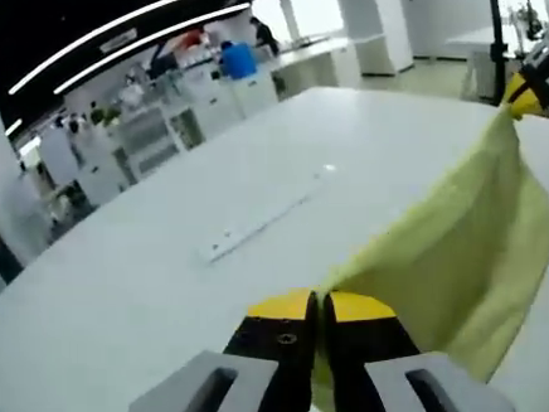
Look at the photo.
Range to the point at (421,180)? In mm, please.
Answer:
About 387 millimeters from the camera.
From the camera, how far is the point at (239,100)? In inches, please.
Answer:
85.3 inches.
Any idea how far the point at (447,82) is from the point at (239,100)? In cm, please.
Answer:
Best guess: 253.8 centimeters.
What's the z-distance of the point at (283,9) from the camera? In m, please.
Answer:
Looks like 4.841 meters.
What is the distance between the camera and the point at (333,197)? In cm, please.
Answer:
Close to 44.0 centimeters.
